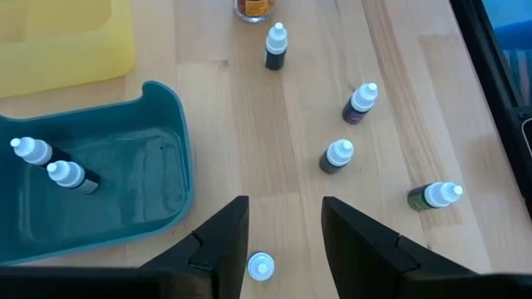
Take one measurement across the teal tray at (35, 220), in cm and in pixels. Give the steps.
Actual span ≈ 10.2 cm
Edges: (58, 114), (80, 250)
Apparent span = sqrt((80 - 58)^2 + (250 - 114)^2) = 138 px
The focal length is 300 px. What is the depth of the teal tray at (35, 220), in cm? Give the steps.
Distance from the camera = focal length * actual span / apparent span = 300 * 10.2 / 138 = 22.2 cm
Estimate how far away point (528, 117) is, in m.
0.250
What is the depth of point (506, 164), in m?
0.260
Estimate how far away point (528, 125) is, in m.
0.247
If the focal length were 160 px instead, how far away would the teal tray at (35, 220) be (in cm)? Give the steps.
Distance from the camera = focal length * actual span / apparent span = 160 * 10.2 / 138 = 11.8 cm
